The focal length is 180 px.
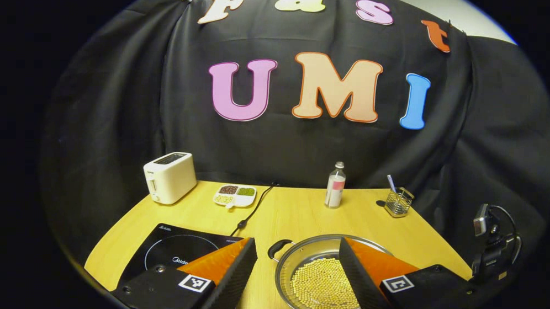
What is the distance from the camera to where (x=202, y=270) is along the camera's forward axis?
0.276 ft

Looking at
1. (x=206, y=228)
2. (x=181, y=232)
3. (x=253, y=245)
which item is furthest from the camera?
(x=206, y=228)

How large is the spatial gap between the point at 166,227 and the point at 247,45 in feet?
2.60

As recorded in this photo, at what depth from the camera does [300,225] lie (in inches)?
19.09

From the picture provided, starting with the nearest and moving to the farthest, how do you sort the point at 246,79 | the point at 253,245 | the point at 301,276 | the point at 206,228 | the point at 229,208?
the point at 253,245, the point at 301,276, the point at 206,228, the point at 229,208, the point at 246,79

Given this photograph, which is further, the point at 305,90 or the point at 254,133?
the point at 254,133

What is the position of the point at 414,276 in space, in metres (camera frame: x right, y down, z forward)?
(0.071, 0.073, 0.048)

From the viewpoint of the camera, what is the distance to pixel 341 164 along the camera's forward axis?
1.841ft

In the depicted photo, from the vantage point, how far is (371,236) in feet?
1.34

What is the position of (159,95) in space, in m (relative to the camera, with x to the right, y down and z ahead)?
(-0.615, -0.358, 0.733)

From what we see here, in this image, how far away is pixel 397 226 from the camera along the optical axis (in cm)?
43.3

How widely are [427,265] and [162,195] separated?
0.88 metres

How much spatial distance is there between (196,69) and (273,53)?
1.214 feet

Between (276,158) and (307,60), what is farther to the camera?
(276,158)

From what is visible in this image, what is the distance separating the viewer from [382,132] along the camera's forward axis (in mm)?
642

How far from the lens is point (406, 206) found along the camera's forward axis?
483mm

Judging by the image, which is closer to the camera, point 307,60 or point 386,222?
point 386,222

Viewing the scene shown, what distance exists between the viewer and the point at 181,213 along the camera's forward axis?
20.25 inches

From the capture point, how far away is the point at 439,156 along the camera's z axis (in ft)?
2.01

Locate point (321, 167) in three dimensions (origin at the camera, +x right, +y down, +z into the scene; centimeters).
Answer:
(19.9, 6.2, 73.5)

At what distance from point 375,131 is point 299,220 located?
50.8 cm

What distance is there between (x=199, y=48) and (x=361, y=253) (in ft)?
3.19

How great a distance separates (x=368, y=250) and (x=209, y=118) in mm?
796
